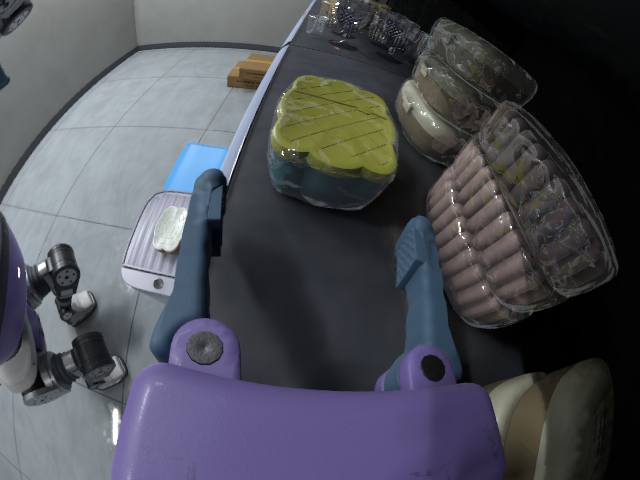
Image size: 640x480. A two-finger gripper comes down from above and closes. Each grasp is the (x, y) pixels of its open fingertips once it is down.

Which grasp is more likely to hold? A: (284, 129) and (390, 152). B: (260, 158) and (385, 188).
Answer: B

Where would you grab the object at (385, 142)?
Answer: [[262, 149], [384, 186]]

